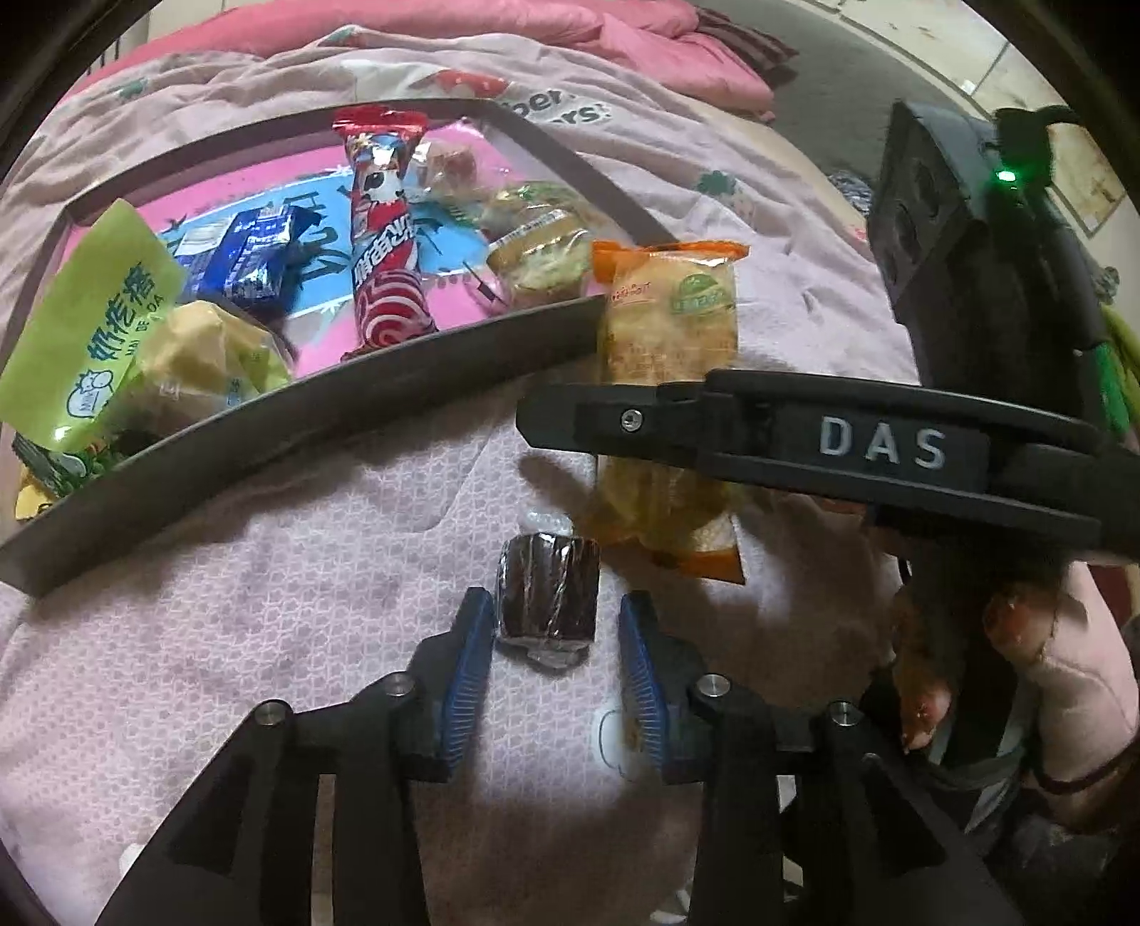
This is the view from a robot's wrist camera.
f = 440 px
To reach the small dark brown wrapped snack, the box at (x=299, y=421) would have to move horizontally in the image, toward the right.
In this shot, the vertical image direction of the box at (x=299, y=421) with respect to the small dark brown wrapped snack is up.
